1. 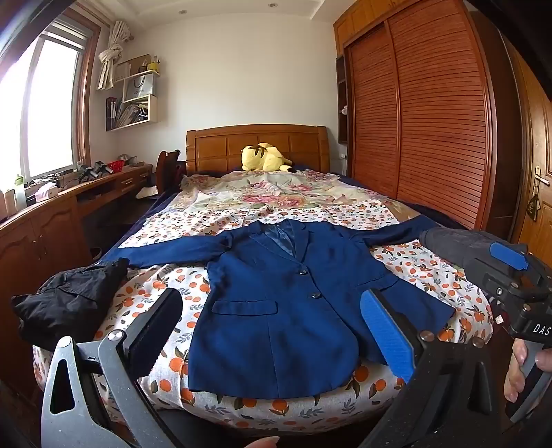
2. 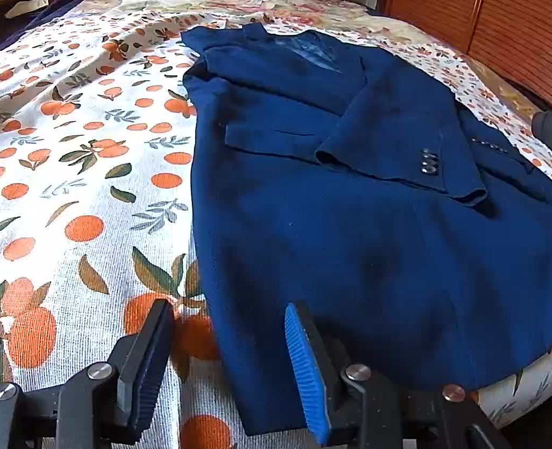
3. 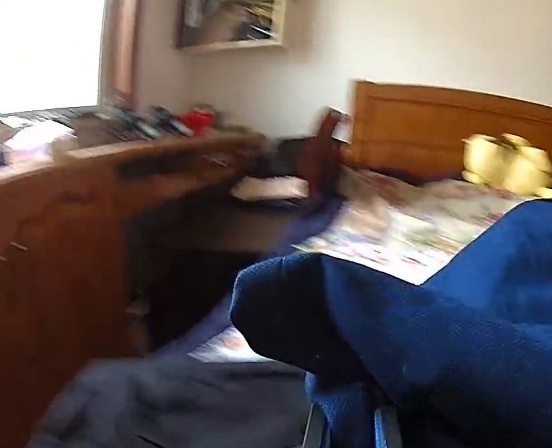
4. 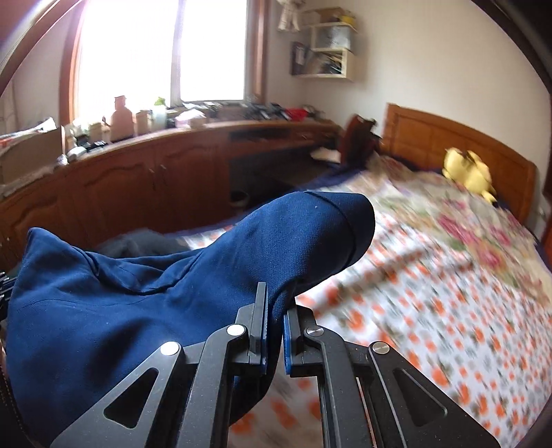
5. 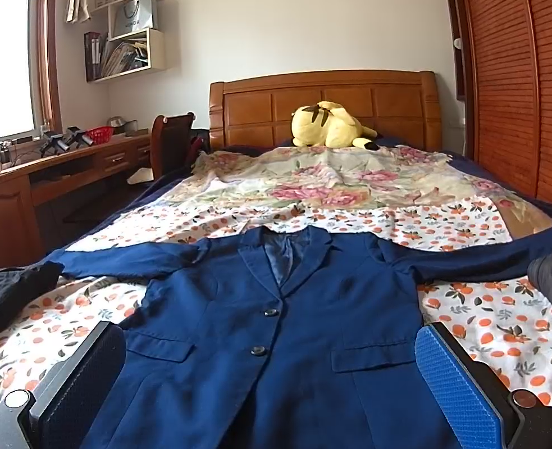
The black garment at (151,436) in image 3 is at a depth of 10.0 in.
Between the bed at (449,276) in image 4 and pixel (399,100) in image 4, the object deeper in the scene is pixel (399,100) in image 4.
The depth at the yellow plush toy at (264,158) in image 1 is 69.7 in.
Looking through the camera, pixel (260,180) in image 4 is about 48.6 in away.
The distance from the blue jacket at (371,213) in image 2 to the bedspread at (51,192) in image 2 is 7.6 in.
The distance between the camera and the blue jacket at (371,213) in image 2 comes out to 7.2 in.
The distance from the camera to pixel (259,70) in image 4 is 53.1 in.
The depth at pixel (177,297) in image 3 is 52.4 in.
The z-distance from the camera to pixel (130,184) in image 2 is 7.4 in.
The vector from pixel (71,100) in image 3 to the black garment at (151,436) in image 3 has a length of 58.0 in.
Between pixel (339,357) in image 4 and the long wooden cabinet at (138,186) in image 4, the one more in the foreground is pixel (339,357) in image 4.
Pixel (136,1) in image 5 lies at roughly 70.1 in from the camera.
